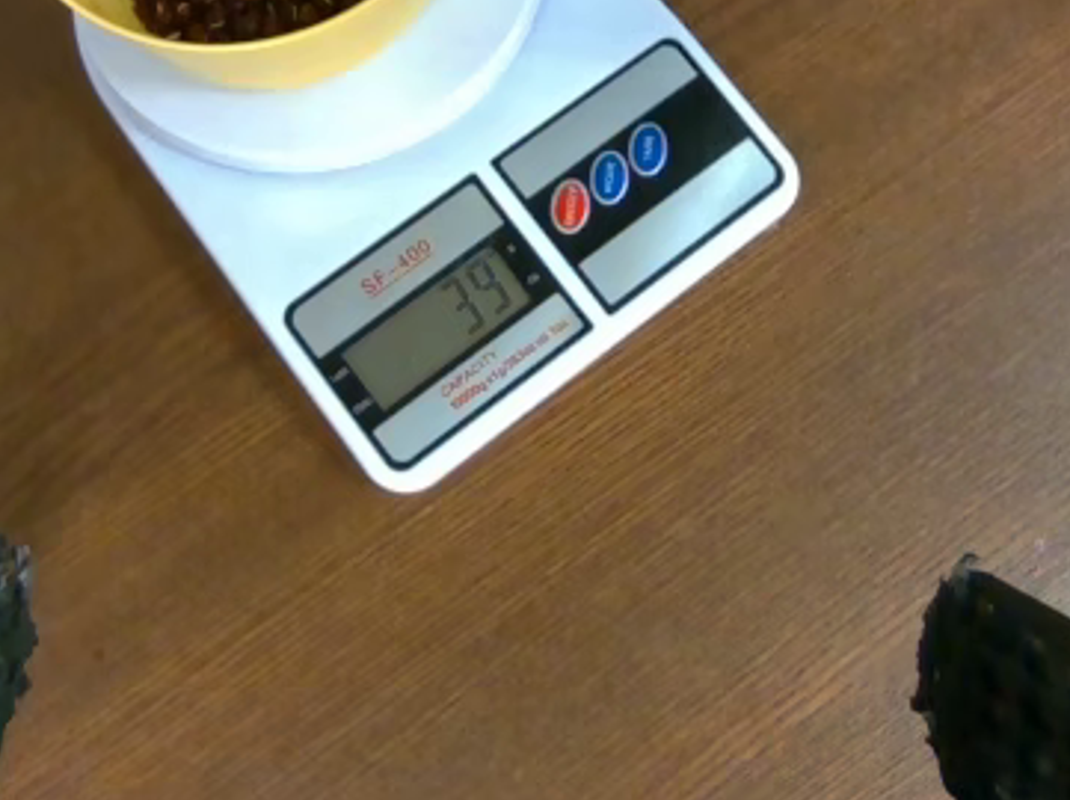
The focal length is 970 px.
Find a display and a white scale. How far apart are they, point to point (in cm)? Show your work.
Display: at (472, 297), depth ≈ 27.2 cm
White scale: at (460, 208), depth ≈ 27.6 cm
Offset across the image ≈ 2.6 cm
Depth offset = 27.6 - 27.2 = 0.4 cm
Distance = √(offset across the image² + depth offset²) = √(2.6² + 0.4²) = 2.6 cm
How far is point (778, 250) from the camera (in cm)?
29.3
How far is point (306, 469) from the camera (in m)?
0.277
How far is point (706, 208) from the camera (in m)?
0.279
